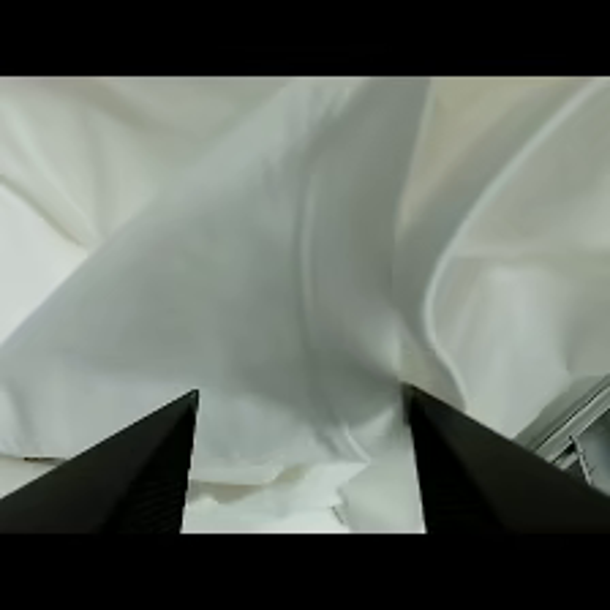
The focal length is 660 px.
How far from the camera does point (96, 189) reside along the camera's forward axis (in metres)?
0.277

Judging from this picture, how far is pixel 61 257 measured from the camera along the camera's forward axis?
278mm

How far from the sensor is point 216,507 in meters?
0.337

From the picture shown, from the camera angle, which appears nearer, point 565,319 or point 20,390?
point 20,390

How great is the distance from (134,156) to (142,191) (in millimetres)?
15

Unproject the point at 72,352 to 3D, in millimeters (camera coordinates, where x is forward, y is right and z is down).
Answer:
(287, -93, 16)

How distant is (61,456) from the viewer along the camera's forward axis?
0.289 m

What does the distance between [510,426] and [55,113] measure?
32.8 centimetres

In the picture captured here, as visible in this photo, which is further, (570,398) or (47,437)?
(570,398)

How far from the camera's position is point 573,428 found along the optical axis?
453 mm

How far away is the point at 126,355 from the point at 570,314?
29.4 centimetres

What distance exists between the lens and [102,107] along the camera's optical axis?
0.888 ft

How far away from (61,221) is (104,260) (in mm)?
25

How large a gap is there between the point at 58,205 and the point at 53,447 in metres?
0.105

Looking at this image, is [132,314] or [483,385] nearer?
[132,314]

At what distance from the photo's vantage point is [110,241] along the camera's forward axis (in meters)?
0.286

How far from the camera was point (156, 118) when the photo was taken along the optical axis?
281 millimetres

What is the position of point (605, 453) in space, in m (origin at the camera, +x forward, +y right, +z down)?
(0.467, 0.229, 0.099)

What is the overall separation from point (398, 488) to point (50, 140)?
264 mm

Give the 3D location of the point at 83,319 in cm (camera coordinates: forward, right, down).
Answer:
(28.7, -8.9, 0.2)

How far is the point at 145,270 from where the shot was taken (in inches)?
11.56
